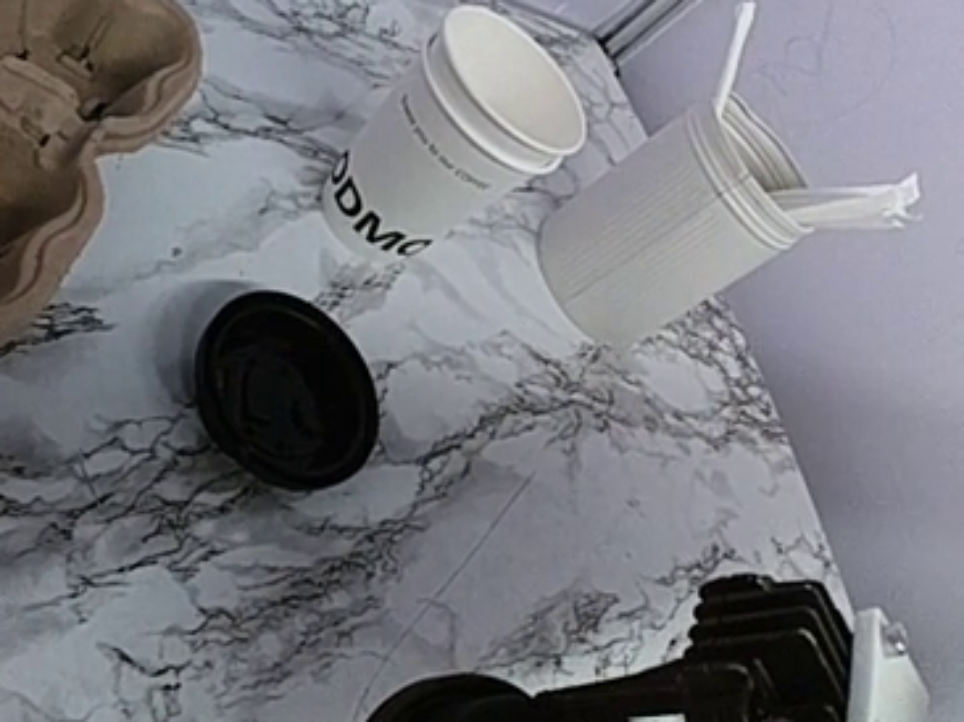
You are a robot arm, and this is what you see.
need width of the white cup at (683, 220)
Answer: 10.1 centimetres
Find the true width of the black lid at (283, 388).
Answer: 8.9 centimetres
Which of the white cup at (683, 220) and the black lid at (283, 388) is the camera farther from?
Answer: the white cup
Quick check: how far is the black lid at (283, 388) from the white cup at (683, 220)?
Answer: 25.7 centimetres
